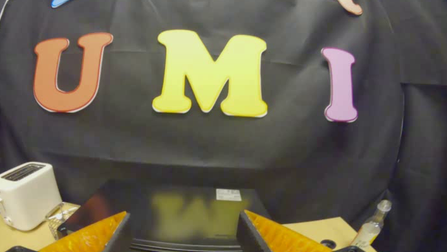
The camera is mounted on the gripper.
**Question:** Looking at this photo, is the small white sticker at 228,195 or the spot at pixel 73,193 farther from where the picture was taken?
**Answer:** spot at pixel 73,193

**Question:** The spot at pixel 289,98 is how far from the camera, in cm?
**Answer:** 65.7

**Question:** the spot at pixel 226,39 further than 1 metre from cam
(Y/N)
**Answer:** N

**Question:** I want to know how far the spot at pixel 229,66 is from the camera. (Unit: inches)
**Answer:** 25.1

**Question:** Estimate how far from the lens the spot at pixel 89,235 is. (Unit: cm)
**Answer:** 8.7

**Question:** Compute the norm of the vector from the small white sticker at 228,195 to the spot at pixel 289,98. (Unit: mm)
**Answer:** 421

